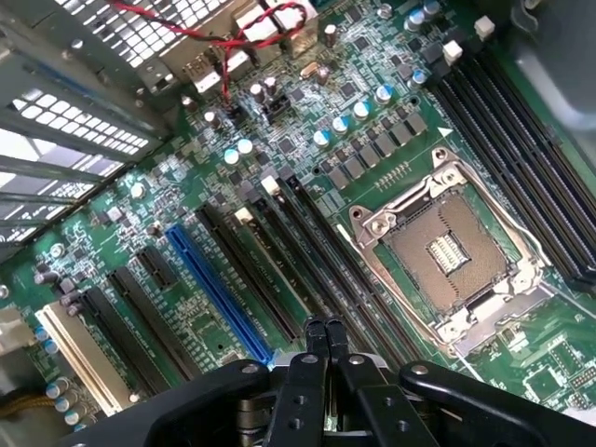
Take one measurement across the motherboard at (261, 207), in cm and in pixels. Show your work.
Physical span ≈ 28.5 cm
Endpoints: (82, 206), (589, 211)
Apparent span = sqrt((589 - 82)^2 + (211 - 206)^2) = 507 px
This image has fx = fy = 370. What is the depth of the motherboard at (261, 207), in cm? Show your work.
Distance from the camera = focal length * physical span / apparent span = 370 * 28.5 / 507 = 20.8 cm
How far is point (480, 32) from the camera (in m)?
0.184
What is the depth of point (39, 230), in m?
0.206
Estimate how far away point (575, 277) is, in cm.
19.6
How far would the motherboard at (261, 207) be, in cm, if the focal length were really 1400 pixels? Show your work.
Distance from the camera = focal length * physical span / apparent span = 1400 * 28.5 / 507 = 78.7 cm
